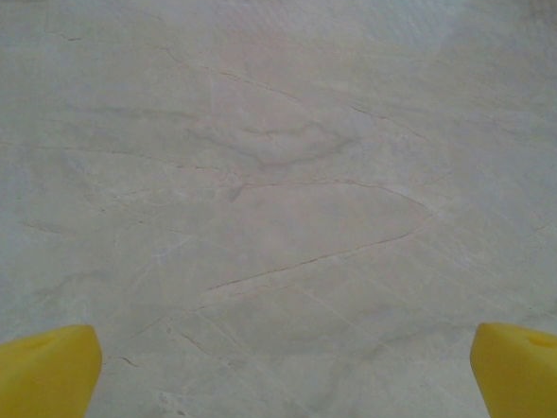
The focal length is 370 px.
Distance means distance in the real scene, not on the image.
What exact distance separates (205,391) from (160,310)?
0.120 feet

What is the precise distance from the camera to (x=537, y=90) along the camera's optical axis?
26.9 centimetres

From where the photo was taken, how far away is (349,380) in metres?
0.141

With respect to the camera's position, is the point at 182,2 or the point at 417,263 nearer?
the point at 417,263

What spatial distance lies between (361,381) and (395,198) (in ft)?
0.313

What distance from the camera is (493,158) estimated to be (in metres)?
0.221

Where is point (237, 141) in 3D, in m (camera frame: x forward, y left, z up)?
(0.211, 0.023, 0.038)

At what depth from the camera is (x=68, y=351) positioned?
0.081 m

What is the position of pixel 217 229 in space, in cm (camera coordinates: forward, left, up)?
(17.5, 2.9, -1.0)

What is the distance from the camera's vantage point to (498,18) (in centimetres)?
33.6

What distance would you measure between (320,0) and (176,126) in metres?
0.201

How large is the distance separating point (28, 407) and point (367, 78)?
10.04 inches

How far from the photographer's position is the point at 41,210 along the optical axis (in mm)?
173

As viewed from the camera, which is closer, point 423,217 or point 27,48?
point 423,217

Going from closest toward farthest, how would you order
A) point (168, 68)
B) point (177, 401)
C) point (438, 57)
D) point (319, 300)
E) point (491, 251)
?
point (177, 401), point (319, 300), point (491, 251), point (168, 68), point (438, 57)

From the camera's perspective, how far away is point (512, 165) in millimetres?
219

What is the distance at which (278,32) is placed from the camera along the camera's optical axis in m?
0.286

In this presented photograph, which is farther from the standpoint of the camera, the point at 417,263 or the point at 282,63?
the point at 282,63

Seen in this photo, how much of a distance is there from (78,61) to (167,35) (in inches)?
2.59

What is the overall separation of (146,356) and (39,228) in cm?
8.0

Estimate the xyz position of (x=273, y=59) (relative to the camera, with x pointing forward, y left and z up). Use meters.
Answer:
(0.264, 0.003, 0.107)

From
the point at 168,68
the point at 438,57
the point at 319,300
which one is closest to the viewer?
the point at 319,300

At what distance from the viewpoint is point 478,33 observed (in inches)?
12.39
